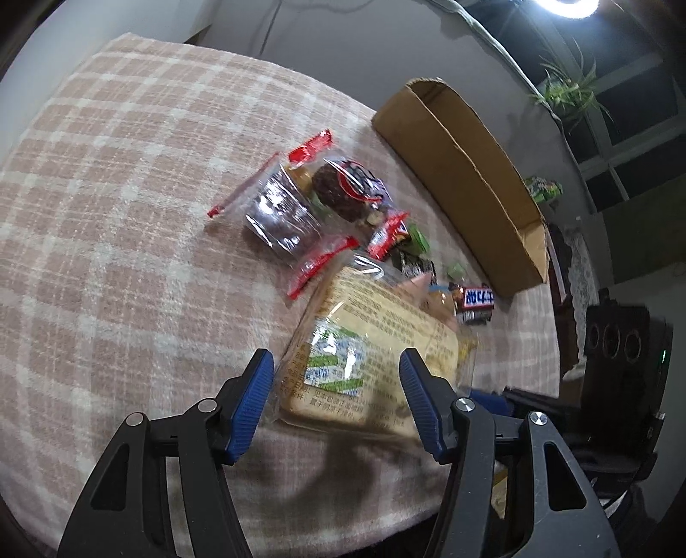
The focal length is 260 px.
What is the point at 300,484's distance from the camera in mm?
121

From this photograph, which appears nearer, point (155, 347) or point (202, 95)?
point (155, 347)

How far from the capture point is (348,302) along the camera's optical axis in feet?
0.407

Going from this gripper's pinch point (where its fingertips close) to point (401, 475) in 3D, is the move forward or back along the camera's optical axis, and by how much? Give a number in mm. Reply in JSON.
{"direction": "forward", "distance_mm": 24}

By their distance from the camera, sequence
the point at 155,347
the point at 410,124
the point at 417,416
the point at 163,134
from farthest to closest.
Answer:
the point at 410,124, the point at 163,134, the point at 155,347, the point at 417,416

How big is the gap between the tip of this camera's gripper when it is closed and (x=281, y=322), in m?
0.037

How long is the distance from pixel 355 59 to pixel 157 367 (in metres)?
0.705

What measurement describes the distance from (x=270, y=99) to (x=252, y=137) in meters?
0.054

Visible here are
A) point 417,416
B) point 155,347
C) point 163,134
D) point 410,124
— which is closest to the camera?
point 417,416

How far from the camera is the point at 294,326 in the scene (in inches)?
5.80

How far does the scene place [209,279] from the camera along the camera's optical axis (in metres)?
0.129

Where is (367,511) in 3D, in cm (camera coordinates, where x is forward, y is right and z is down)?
(13.4, 2.0, 15.8)

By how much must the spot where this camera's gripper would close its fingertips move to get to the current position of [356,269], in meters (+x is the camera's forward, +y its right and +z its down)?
(0.005, 0.010, -0.043)

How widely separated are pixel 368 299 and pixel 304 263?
0.141 ft

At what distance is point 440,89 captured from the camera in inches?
10.72

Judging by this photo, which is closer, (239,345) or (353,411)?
(353,411)

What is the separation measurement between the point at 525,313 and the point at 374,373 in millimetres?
337

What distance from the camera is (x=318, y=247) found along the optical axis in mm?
149

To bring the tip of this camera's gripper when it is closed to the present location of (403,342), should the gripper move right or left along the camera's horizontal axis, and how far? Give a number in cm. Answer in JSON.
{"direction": "right", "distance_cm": 3.4}

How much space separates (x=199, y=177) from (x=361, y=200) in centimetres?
10.2

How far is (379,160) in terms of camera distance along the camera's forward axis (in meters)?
0.229

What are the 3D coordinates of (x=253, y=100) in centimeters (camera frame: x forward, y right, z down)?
(17.2, -7.1, -15.4)

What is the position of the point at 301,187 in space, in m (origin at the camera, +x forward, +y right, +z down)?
(0.140, -0.021, -0.055)

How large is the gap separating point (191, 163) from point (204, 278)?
0.258 ft

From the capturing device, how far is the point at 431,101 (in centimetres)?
29.9

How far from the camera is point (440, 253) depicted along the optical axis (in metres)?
0.239

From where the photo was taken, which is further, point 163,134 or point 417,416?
point 163,134
